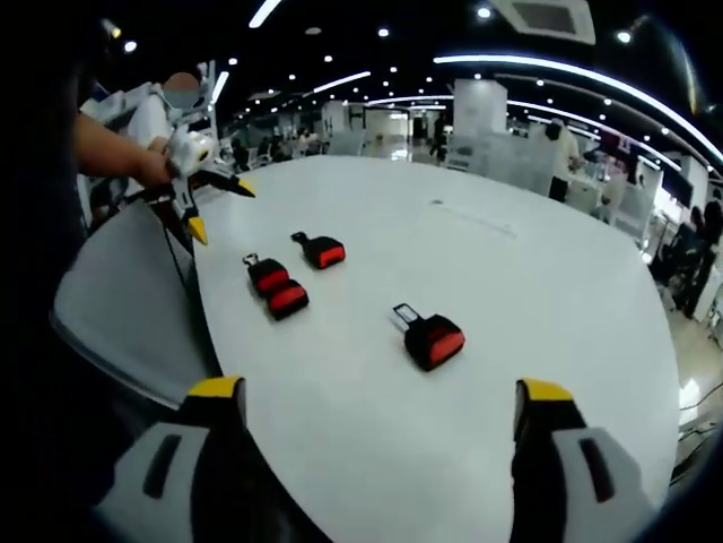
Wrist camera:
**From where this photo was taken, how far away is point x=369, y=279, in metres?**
Roughly 0.346 metres from the viewpoint.

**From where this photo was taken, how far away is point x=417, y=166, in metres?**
Roughly 1.156 metres from the viewpoint.

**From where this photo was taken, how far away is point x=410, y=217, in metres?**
Roughly 0.543 metres from the viewpoint.

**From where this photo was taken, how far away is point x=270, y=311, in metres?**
Roughly 0.294 metres from the viewpoint.

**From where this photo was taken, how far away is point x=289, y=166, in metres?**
Roughly 1.402 metres from the viewpoint.

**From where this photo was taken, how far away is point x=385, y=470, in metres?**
Roughly 0.142 metres from the viewpoint.

